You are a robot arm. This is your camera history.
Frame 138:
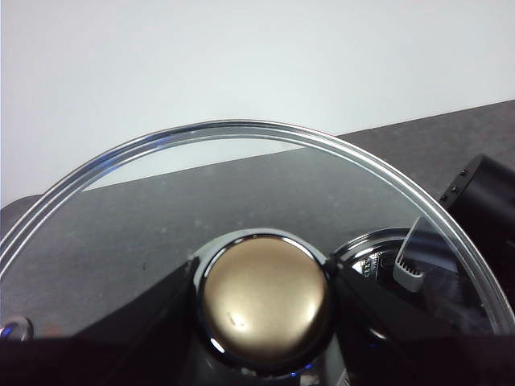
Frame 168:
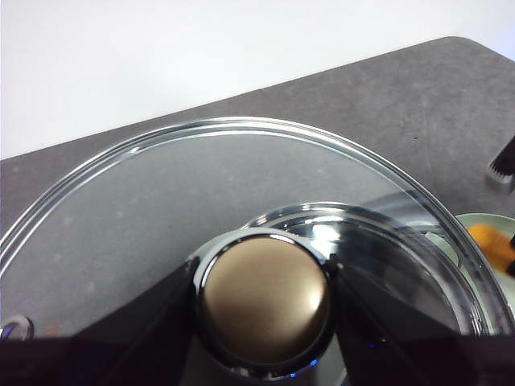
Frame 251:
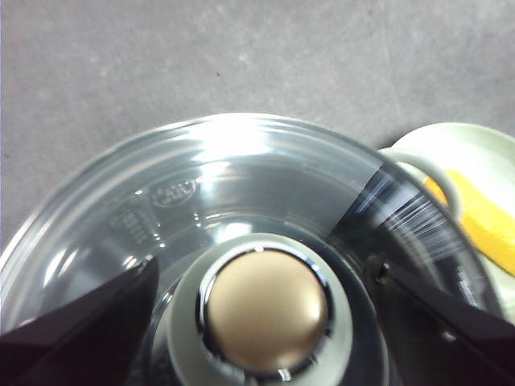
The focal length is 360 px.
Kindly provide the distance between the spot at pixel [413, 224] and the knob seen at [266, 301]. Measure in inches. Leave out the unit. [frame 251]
4.9

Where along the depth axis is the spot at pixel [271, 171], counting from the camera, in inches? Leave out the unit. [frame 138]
31.5

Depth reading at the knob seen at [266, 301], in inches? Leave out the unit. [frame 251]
4.8

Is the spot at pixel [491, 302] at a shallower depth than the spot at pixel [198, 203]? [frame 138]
Yep

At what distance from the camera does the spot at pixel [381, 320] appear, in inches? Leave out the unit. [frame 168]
3.3

